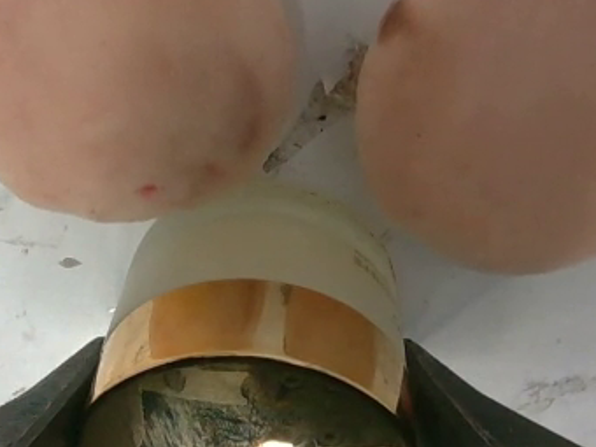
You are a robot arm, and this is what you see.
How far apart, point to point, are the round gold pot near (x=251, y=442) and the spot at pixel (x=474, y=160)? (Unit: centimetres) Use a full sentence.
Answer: Taking depth into account, the round gold pot near (x=251, y=442) and the spot at pixel (x=474, y=160) are 5.7 cm apart.
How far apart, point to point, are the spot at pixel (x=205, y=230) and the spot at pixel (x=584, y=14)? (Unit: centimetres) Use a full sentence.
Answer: Taking depth into account, the spot at pixel (x=205, y=230) and the spot at pixel (x=584, y=14) are 6.8 cm apart.
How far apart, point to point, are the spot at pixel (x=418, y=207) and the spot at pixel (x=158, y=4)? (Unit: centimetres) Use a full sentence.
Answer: Taking depth into account, the spot at pixel (x=418, y=207) and the spot at pixel (x=158, y=4) are 5.3 cm apart.
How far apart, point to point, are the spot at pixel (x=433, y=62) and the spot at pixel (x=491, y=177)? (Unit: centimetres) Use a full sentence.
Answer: Taking depth into account, the spot at pixel (x=433, y=62) and the spot at pixel (x=491, y=177) are 2.1 cm apart.
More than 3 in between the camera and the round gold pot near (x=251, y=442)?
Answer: yep
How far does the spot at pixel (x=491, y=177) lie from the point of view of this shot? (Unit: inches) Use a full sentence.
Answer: The spot at pixel (x=491, y=177) is at a depth of 4.4 in.
